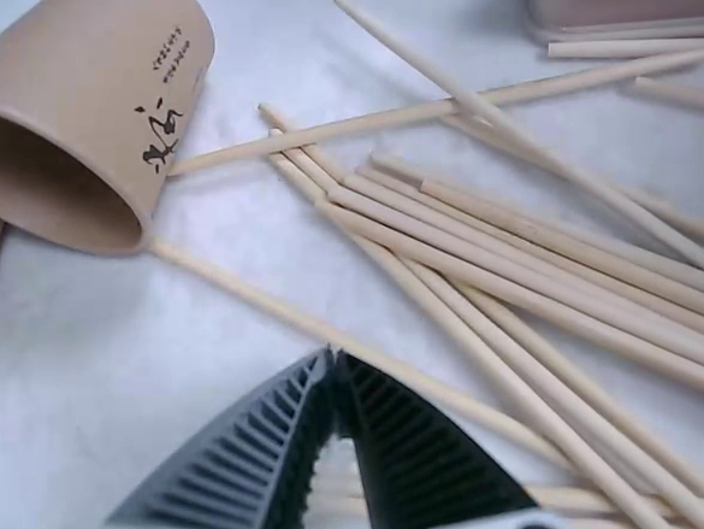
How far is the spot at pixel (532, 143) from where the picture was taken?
18.0 centimetres
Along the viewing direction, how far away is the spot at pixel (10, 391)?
19.1 centimetres
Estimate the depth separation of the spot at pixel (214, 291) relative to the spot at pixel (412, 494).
10.3 centimetres
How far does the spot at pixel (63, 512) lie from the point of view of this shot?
17.0 centimetres
